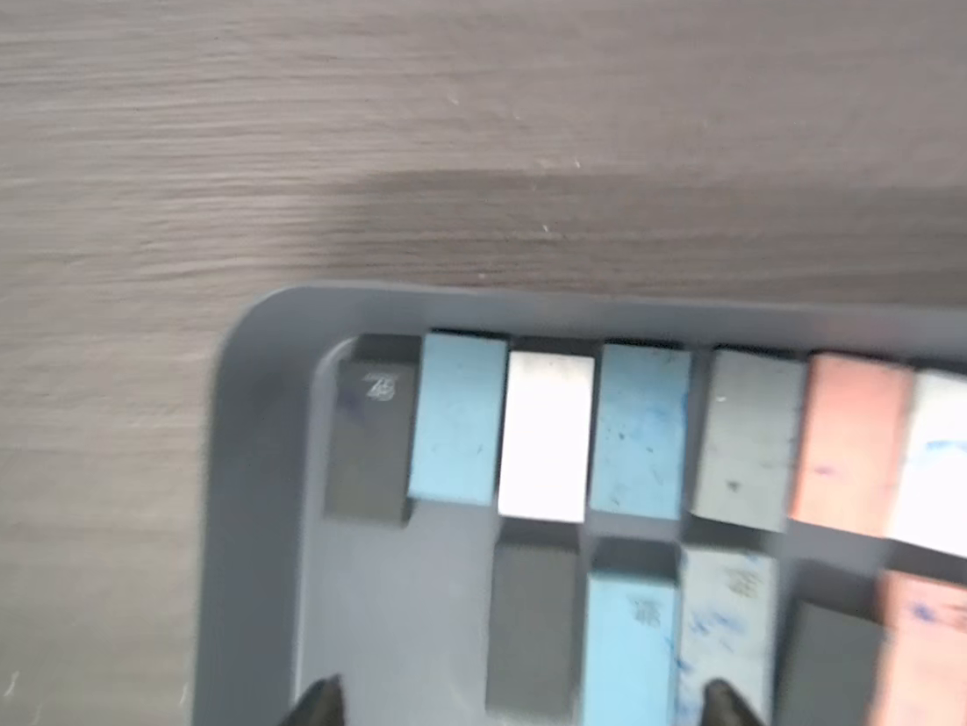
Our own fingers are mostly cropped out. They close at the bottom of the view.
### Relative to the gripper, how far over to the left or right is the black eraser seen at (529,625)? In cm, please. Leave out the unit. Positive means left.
+0.3

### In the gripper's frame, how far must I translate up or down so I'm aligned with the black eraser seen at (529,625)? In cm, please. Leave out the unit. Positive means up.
-4.9

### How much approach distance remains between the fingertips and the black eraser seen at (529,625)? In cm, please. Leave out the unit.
5.9

